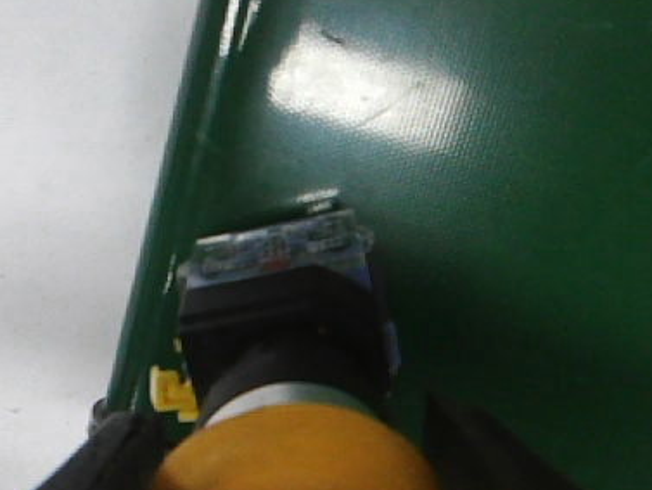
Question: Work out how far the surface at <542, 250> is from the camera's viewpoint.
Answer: around 7.1 in

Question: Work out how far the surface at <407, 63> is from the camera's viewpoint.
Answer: around 6.7 in

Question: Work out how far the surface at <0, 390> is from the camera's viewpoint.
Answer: around 9.7 in

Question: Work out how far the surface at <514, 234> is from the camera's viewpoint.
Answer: around 7.1 in

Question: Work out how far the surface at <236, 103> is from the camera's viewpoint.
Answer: around 6.6 in

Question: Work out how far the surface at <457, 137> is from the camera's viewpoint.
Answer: around 6.9 in

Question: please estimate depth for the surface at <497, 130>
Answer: around 6.9 in

